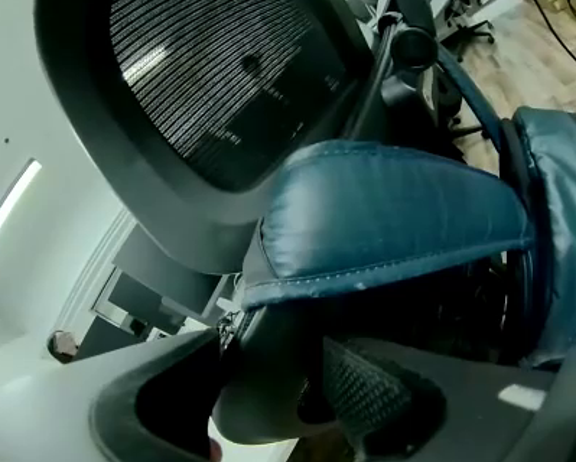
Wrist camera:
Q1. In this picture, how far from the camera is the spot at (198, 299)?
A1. 55.7 centimetres

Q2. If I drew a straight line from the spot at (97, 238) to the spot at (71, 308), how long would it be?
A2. 117.1 centimetres

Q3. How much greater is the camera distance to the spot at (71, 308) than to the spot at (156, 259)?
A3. 171.4 centimetres

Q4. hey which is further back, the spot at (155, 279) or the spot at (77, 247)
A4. The spot at (77, 247)

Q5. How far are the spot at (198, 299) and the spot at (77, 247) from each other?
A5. 327.3 centimetres

